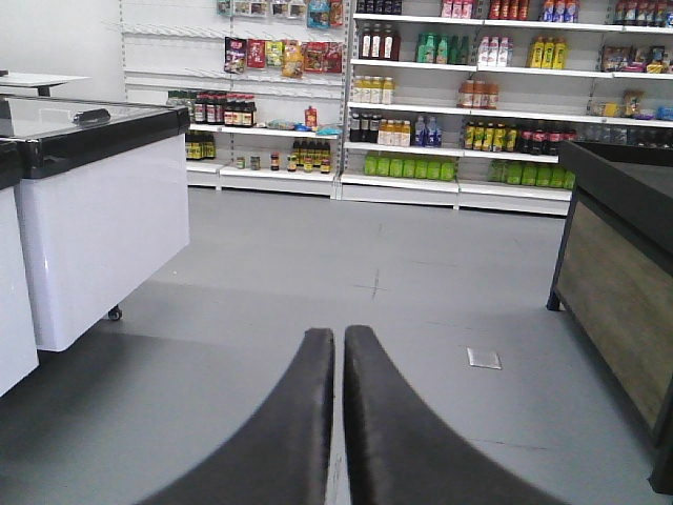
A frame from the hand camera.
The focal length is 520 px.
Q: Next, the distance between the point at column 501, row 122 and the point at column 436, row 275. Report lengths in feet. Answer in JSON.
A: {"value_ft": 5.9}
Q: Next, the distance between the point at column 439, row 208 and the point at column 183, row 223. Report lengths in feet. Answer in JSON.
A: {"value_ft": 7.8}
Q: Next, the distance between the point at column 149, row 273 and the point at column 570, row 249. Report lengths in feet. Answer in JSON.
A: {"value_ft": 5.4}
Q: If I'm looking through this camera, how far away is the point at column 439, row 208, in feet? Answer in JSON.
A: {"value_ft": 12.7}
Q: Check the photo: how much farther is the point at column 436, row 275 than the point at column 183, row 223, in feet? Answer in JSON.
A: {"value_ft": 2.5}
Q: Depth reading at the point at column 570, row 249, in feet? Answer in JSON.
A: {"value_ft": 7.1}
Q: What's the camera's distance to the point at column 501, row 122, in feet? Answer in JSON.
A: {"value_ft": 12.9}
